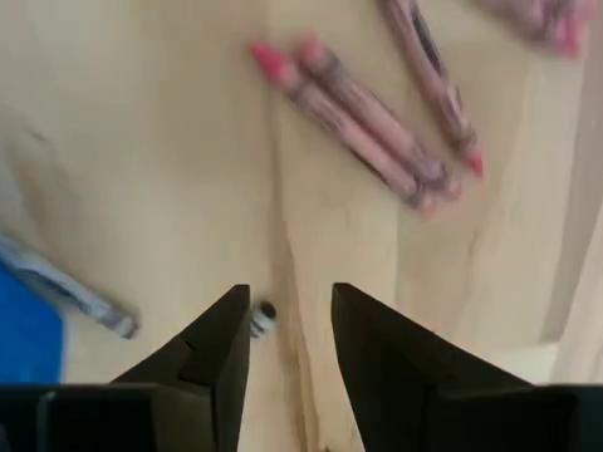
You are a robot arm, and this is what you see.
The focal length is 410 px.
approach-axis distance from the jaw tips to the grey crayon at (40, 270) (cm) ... 4.1
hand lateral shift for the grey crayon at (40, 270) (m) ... left 0.092
